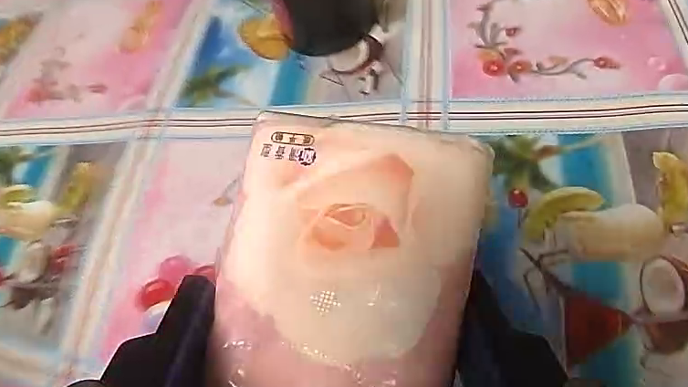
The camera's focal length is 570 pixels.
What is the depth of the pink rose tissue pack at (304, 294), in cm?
11.6
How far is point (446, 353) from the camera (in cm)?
10.4
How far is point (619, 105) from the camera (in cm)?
26.4
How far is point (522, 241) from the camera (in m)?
0.233
